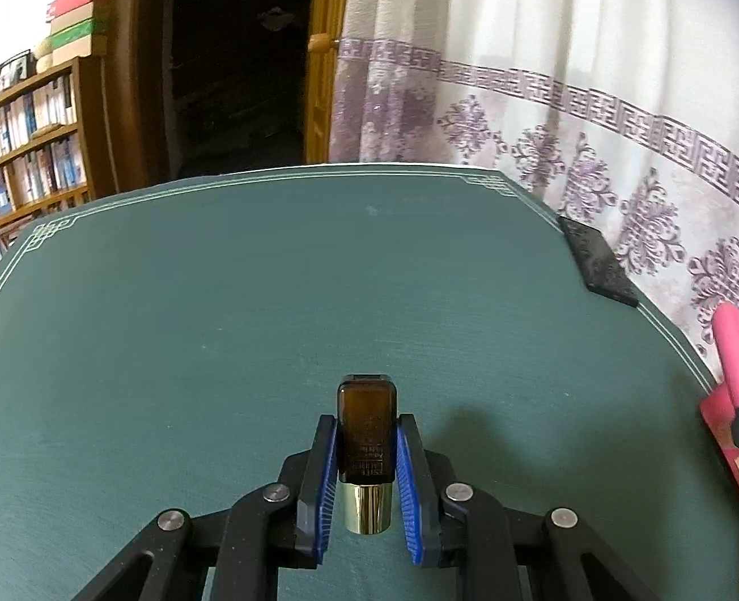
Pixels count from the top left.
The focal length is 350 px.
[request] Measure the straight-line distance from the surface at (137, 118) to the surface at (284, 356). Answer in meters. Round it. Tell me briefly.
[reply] Around 1.47 metres, point to point.
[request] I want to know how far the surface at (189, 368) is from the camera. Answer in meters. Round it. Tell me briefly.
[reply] Looks like 0.19 metres.
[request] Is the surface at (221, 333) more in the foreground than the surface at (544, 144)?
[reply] yes
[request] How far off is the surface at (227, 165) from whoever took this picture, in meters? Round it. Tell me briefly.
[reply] I'd estimate 2.58 metres.
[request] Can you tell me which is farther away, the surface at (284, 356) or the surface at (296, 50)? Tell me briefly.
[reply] The surface at (296, 50) lies farther out.
